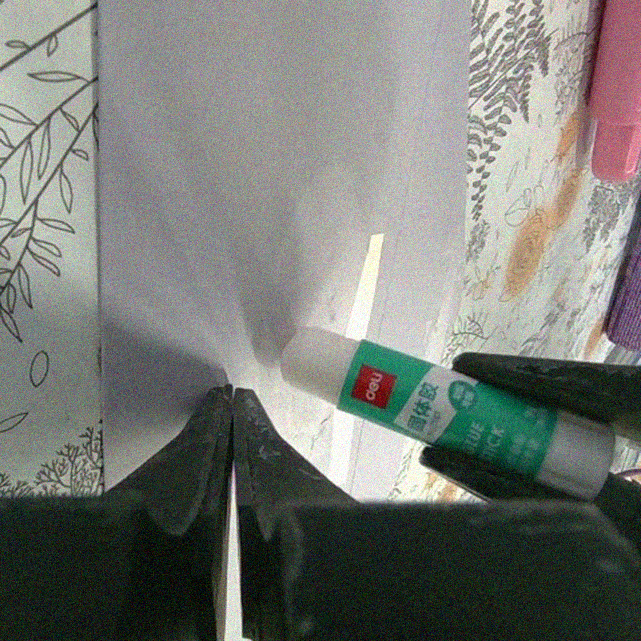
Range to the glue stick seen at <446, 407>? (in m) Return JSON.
{"result_m": 0.133}
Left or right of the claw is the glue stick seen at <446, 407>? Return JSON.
{"result": "right"}
